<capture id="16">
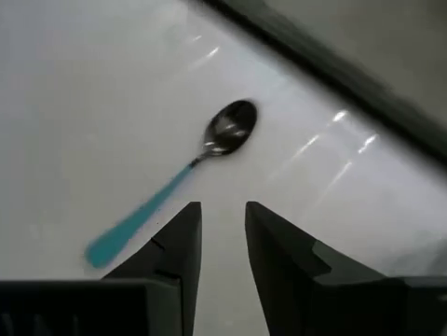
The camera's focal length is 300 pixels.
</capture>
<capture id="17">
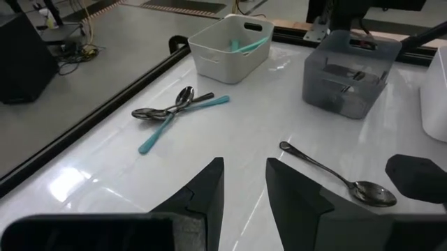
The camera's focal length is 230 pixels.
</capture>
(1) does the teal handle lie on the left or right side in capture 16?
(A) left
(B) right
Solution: A
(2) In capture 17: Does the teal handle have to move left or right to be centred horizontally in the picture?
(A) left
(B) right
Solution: B
